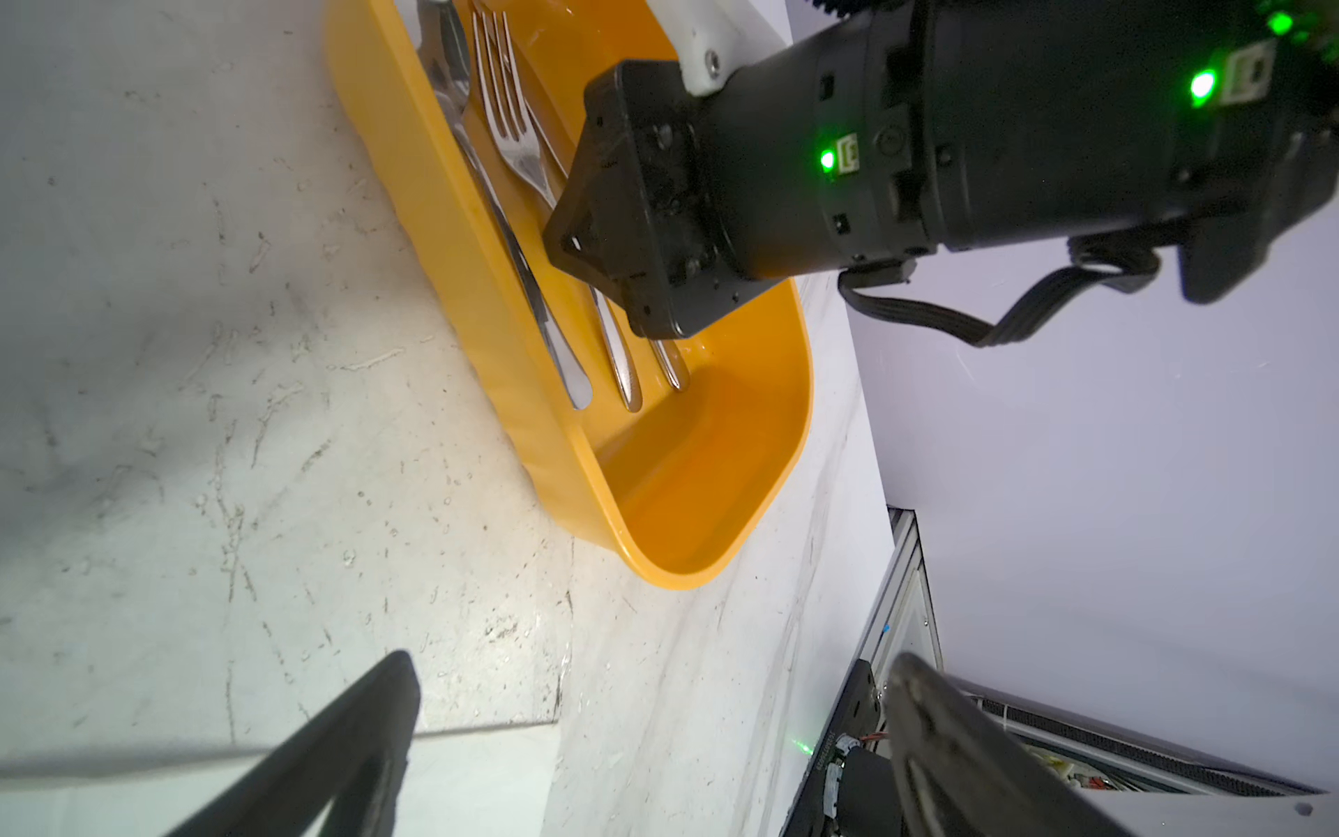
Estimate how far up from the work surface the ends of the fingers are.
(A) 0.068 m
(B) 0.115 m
B
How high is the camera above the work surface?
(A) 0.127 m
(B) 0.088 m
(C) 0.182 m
C
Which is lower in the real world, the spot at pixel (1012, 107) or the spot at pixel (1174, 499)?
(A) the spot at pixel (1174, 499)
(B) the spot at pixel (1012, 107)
B
